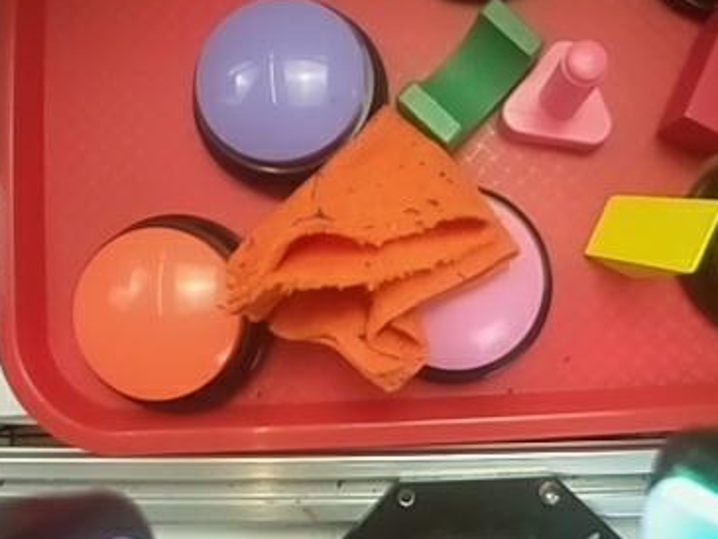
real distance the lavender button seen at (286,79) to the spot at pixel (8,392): 192 millimeters
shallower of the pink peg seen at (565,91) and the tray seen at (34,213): The pink peg
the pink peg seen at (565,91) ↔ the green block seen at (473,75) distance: 43 millimeters
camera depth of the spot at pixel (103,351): 277 millimeters
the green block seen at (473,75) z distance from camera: 284 millimeters
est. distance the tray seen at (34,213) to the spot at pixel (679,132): 294 millimeters
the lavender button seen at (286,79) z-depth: 274 millimeters
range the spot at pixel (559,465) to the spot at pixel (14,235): 263 millimeters
